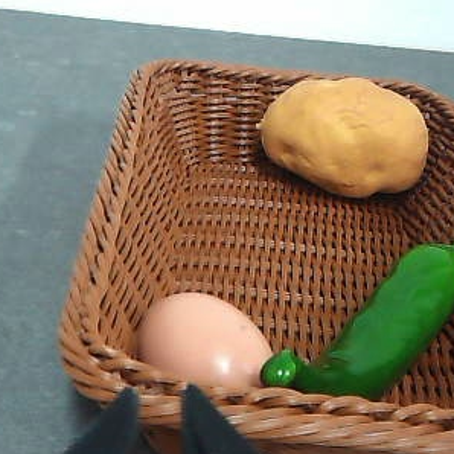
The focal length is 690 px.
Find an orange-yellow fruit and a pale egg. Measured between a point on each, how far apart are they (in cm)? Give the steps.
Orange-yellow fruit: pixel (343, 136), depth ≈ 37.4 cm
Pale egg: pixel (201, 342), depth ≈ 24.2 cm
Gap in the image plane ≈ 12.5 cm
Depth gap = 37.4 − 24.2 = 13.2 cm
Straight-line distance = √(gap in the image plane² + depth gap²) = √(12.5² + 13.2²) = 18.2 cm
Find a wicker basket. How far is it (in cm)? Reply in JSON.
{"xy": [118, 201], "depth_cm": 28.9}
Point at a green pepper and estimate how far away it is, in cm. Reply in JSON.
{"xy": [387, 325], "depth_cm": 27.4}
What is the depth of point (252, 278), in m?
0.338
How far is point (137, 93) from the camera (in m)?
0.379
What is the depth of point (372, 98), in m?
0.382
